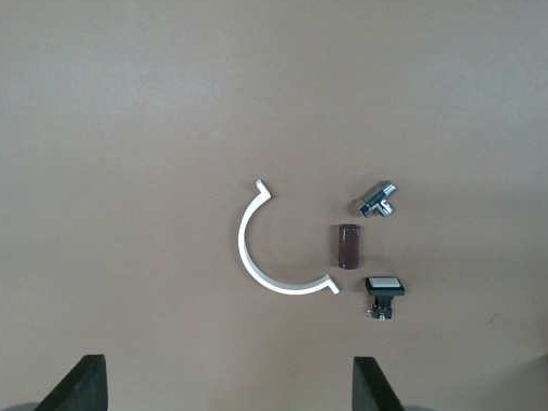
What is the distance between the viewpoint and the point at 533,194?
60.7cm

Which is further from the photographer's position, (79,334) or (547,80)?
(79,334)

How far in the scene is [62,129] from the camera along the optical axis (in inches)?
23.45

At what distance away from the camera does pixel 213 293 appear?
2.093 ft

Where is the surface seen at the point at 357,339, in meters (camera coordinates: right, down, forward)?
(0.130, 0.209, 0.649)

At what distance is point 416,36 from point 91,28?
1.449 ft

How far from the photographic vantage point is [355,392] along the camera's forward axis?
147mm

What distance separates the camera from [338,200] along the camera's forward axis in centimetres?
61.1

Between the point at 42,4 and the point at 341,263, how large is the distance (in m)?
0.550

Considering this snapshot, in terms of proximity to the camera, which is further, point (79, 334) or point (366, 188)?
point (79, 334)

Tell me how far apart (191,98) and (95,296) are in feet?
1.116

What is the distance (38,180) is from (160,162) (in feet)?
0.620

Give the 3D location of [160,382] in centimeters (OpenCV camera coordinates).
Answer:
(-18.7, 29.1, 66.6)

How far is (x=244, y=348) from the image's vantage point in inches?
25.74

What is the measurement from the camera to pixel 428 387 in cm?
66.2

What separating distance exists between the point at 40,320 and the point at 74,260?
12.4cm

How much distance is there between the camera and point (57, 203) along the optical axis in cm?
61.5

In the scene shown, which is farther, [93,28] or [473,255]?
[473,255]

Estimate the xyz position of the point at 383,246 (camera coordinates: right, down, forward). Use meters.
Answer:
(0.161, 0.061, 0.622)

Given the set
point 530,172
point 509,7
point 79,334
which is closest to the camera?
point 509,7

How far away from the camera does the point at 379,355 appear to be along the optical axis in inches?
25.72

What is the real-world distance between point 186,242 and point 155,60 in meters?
0.261

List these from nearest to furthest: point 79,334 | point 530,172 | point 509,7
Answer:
point 509,7 → point 530,172 → point 79,334
